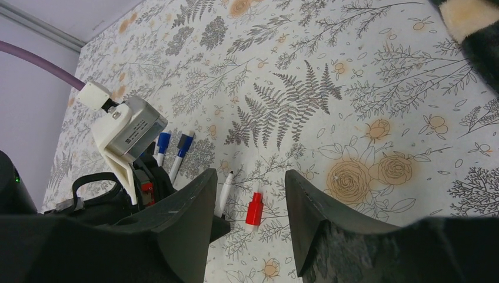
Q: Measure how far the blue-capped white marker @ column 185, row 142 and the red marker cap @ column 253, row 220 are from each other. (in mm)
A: 162
